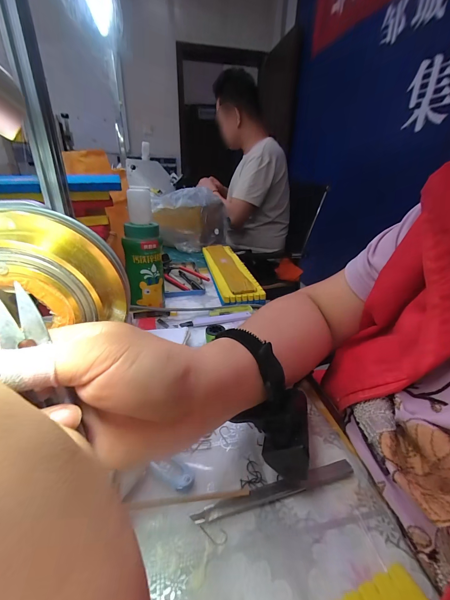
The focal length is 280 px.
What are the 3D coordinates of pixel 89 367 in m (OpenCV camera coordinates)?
(-0.062, 0.031, 0.127)

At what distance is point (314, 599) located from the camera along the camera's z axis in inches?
6.41

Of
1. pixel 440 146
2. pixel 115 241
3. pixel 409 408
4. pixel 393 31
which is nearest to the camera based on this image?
pixel 409 408

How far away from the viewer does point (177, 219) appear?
0.80 meters

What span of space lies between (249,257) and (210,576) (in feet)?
3.69

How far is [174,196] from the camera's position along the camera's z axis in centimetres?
74.6

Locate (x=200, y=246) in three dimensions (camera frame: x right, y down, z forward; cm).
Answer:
(-7.4, -16.0, 81.8)

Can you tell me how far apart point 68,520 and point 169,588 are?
0.17 metres

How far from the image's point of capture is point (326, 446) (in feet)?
0.84

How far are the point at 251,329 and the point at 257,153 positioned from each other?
92.7 centimetres

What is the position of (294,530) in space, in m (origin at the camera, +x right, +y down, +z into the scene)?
(0.049, 0.162, 0.194)

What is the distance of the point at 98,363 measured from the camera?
127 millimetres

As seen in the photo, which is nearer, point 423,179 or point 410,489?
point 410,489

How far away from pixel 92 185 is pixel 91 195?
0.01 metres

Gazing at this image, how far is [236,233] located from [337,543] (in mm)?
1129

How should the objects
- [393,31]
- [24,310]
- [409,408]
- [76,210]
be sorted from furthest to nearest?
[393,31], [76,210], [409,408], [24,310]

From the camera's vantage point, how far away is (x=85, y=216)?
407 mm

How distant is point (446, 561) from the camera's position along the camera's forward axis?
15.9 cm

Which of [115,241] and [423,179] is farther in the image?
[423,179]

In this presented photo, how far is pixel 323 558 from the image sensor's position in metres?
0.18

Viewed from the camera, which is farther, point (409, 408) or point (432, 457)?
point (409, 408)

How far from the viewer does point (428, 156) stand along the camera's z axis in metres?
1.22

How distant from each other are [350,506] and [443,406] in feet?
0.34
